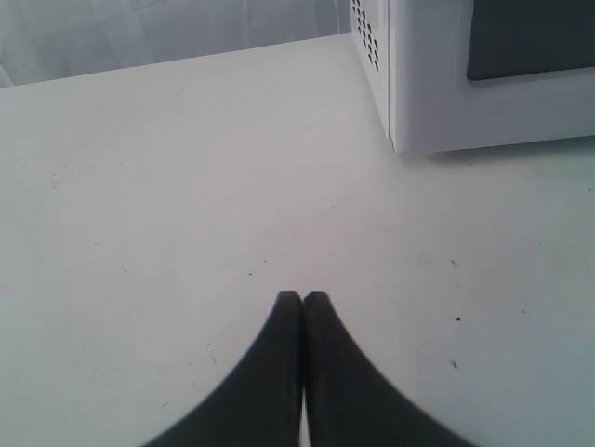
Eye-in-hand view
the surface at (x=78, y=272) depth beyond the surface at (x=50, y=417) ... 0.107 metres
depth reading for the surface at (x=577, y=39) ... 0.379 metres
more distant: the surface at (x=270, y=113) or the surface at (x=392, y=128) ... the surface at (x=270, y=113)
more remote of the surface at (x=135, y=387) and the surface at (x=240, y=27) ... the surface at (x=240, y=27)
